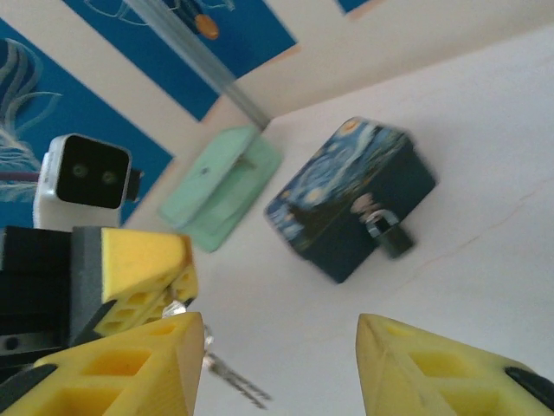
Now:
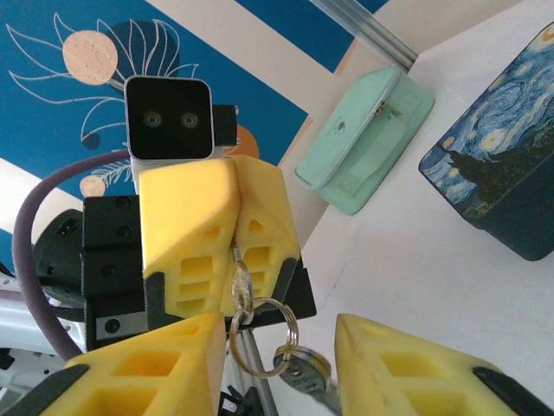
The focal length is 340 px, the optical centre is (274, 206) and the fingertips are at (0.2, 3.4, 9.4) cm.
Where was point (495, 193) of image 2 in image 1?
[313, 233]
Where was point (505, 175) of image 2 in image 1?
[319, 221]
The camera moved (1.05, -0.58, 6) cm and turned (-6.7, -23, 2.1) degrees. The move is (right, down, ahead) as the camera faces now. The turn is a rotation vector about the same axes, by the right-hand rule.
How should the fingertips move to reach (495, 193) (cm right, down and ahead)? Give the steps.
In image 1: (313, 233)
Lens distortion: small, but the shift is too small to rely on once the turn is undone
Depth ≈ 25.5 cm
Right of the camera ≈ 16.8 cm
Down from the camera ≈ -1.0 cm
From the fingertips = (right, down, depth) - fingertips = (16.8, -1.0, 25.5) - (0.2, 3.4, 9.4) = (16.6, -4.4, 16.1) cm
Between the fingers? no
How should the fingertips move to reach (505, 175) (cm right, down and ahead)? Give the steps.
In image 1: (319, 221)
Lens distortion: small, but the shift is too small to rely on once the turn is undone
Depth ≈ 25.5 cm
Right of the camera ≈ 17.6 cm
Down from the camera ≈ -2.4 cm
From the fingertips = (right, down, depth) - fingertips = (17.6, -2.4, 25.5) - (0.2, 3.4, 9.4) = (17.4, -5.8, 16.1) cm
Between the fingers? no
